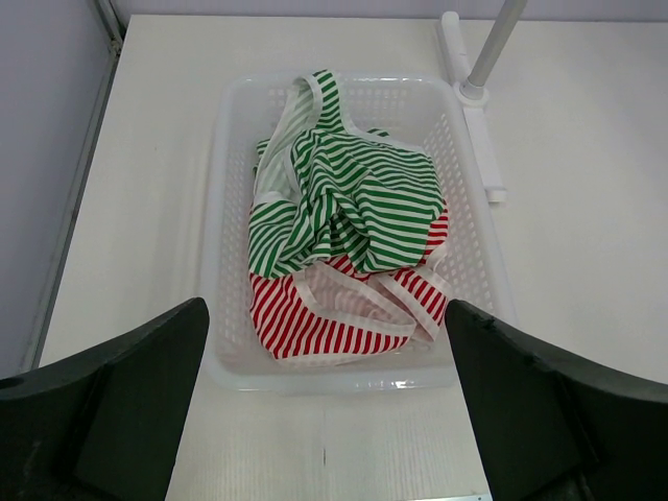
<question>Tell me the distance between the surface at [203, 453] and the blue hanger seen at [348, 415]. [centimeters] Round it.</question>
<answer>no blue hanger in view</answer>
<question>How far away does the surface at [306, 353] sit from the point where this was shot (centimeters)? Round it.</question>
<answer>39</answer>
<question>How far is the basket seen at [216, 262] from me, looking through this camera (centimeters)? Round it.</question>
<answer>36</answer>
